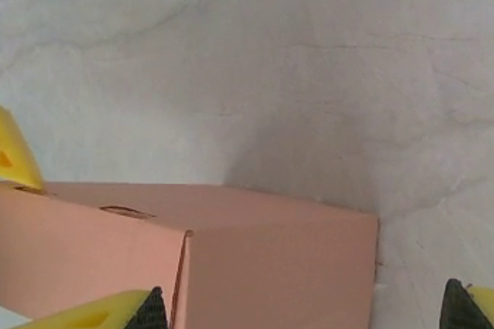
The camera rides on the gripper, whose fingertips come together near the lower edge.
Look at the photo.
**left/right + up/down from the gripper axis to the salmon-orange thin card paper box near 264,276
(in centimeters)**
left: 1.2 cm; down: 6.5 cm

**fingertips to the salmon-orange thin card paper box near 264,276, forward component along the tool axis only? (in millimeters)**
80 mm

